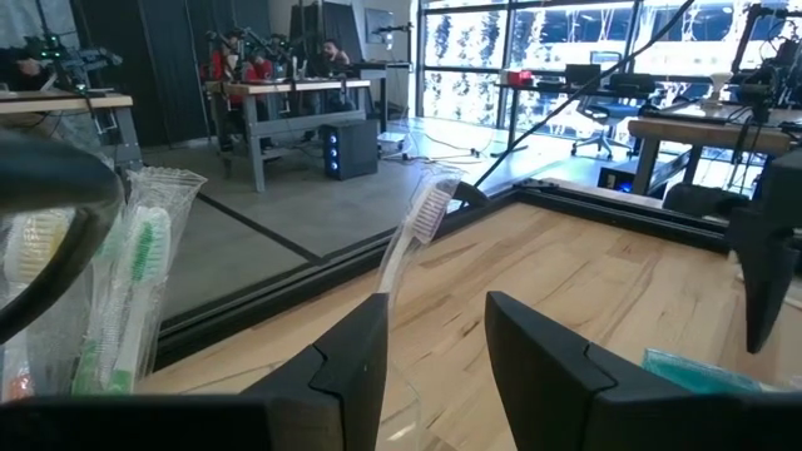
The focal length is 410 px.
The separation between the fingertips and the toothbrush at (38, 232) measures 160 mm.
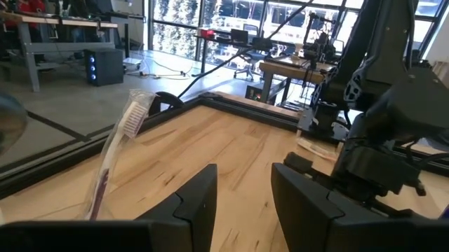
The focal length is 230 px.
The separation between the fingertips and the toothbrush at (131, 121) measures 140 mm.
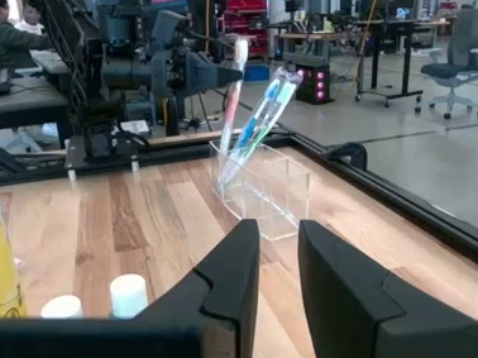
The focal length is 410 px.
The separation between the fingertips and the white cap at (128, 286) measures 182 mm.
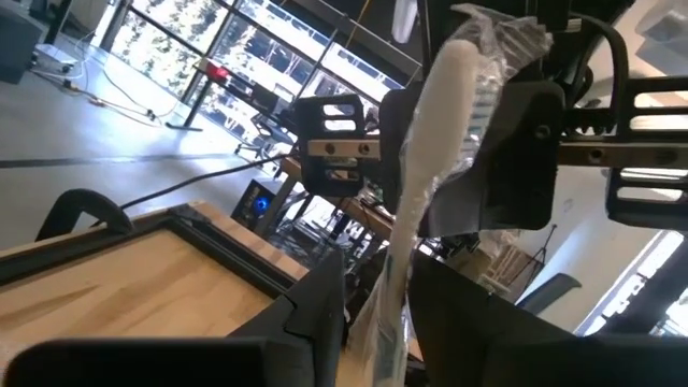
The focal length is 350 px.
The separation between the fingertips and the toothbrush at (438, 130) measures 46 mm.
